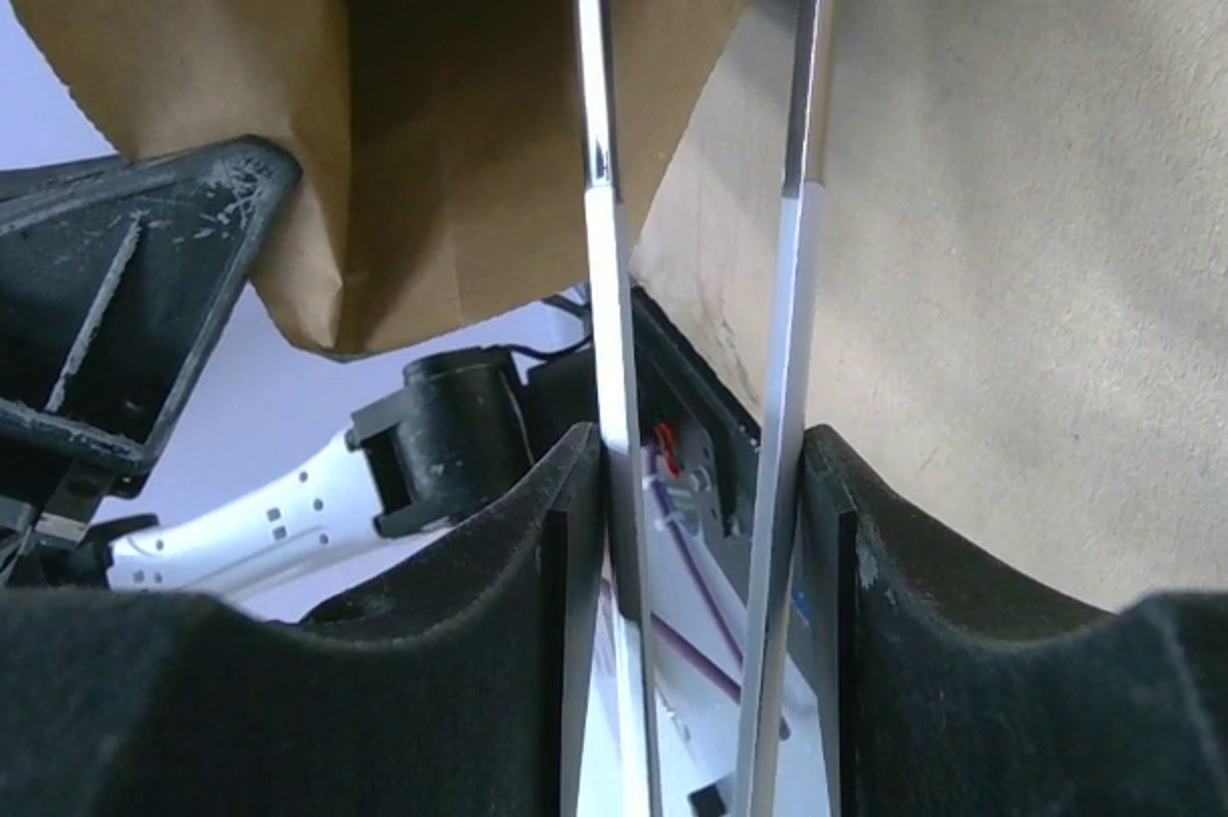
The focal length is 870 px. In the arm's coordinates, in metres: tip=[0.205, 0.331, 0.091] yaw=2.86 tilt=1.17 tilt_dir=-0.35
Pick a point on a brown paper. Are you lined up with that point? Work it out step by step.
Brown paper: pixel (311, 1)
Where the gripper would land, going straight down: (1074, 310)
Offset right in the image ≈ -0.110 m
Offset up in the image ≈ 0.038 m
Image right, in the arm's axes = (cos(yaw), sin(yaw)) = (cos(2.86), sin(2.86)) = (-0.961, 0.278)
Image up, in the arm's axes = (-sin(yaw), cos(yaw)) = (-0.278, -0.961)
Move = offset right * image right + offset up * image up = -0.110 * (-0.961, 0.278) + 0.038 * (-0.278, -0.961) = (0.095, -0.067) m
New position = tip + move = (0.205, 0.331) + (0.095, -0.067) = (0.300, 0.264) m
Length of the move = sqrt(0.095^2 + (-0.067)^2) = 0.116 m
Lined up (within 0.02 m)? 0.116 >= 0.02, so no
